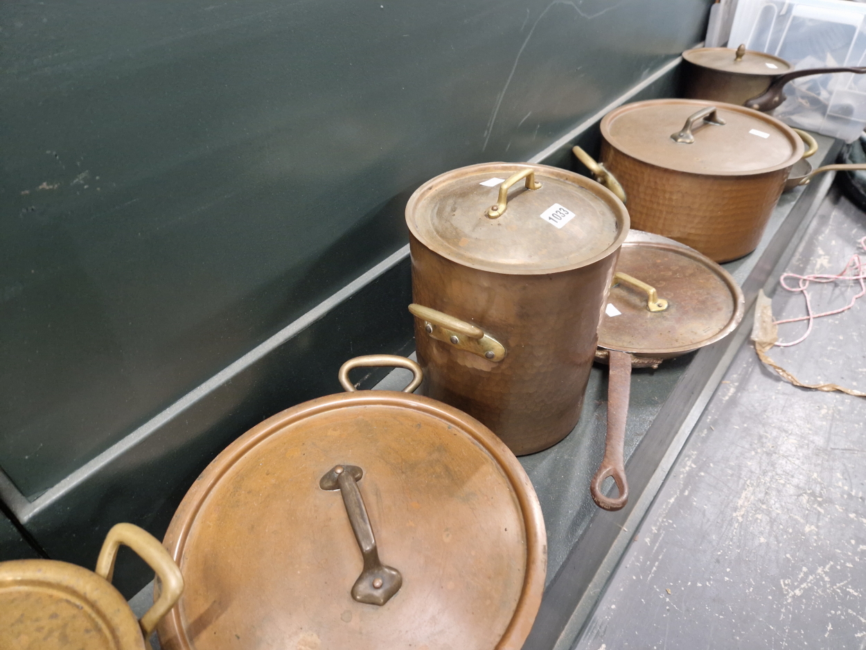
**The hammered copper pot body at <527, 339> is how far from the long iron handle at <614, 433> (inches)? Just the number.**
6.6

**The spot at <222, 212> is how far from the copper saucepan at <655, 328> (inches)? Just the number.**
24.8

**The spot at <60, 384> is how far from the round copper lid at <522, 222> (inches)? Just the number.**
18.5

**The spot at <225, 515> is how far from the spot at <134, 291> (inches)? Just the number.**
8.9

**Camera distance of the long iron handle at <614, 433> (inches)? Just the number.**
29.8

**Ranking the spot at <222, 212> and the copper saucepan at <655, 328> by distance from the camera, which comes out farther?**
copper saucepan at <655, 328>

